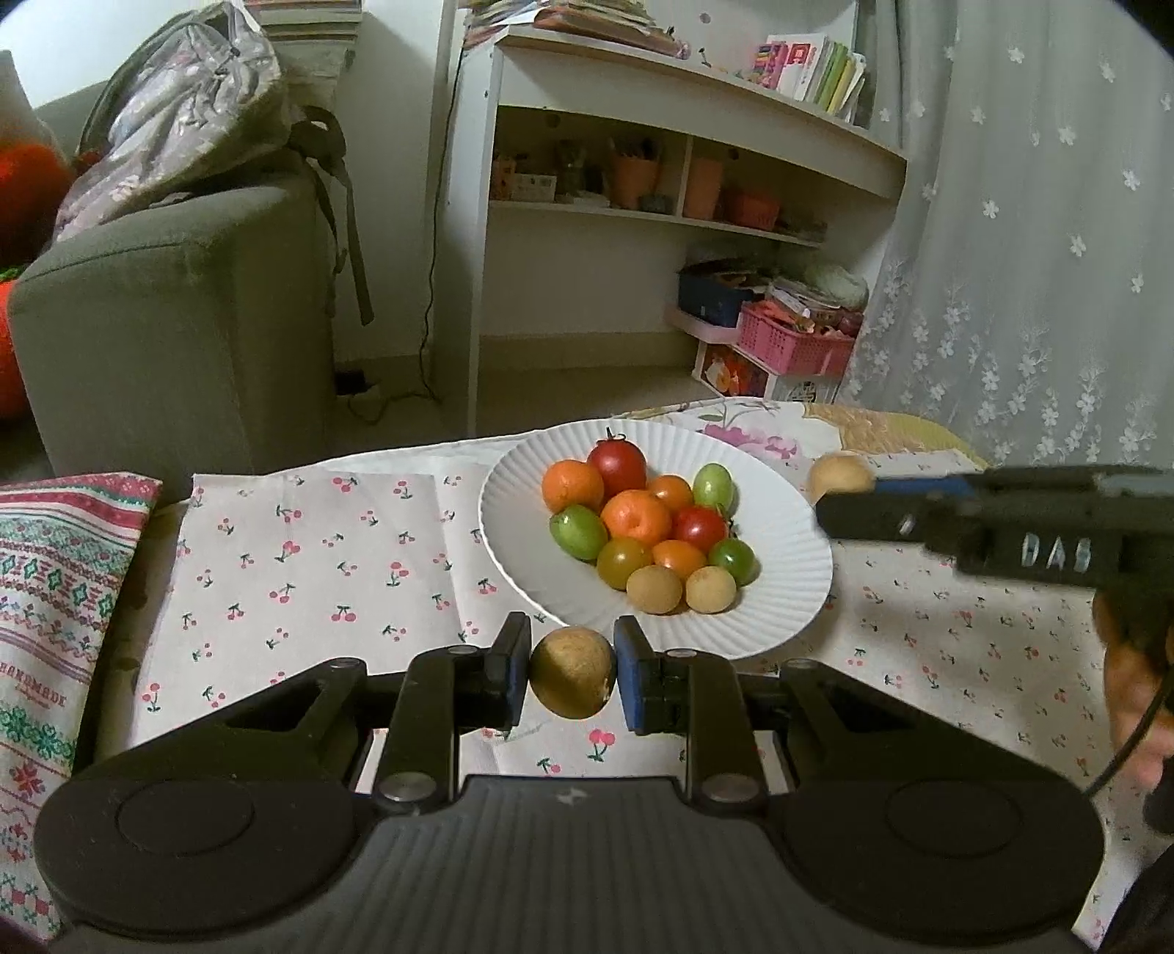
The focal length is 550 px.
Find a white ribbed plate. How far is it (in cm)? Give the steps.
Pixel: (795, 565)
Endpoints: (481, 489), (832, 580)
Apparent size = sqrt((832 - 481)^2 + (580 - 489)^2) = 363 px
True size ≈ 20.9 cm
Distance from the camera = focal length * true size / apparent size = 550 * 20.9 / 363 = 31.7 cm
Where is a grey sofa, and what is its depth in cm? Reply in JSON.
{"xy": [169, 315], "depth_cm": 25.4}
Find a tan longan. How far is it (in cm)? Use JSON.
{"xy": [573, 672], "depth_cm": 13.4}
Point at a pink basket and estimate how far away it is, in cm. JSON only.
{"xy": [795, 340], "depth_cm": 109.3}
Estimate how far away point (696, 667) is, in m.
0.099
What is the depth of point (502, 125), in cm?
93.9
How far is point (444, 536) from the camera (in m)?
0.340
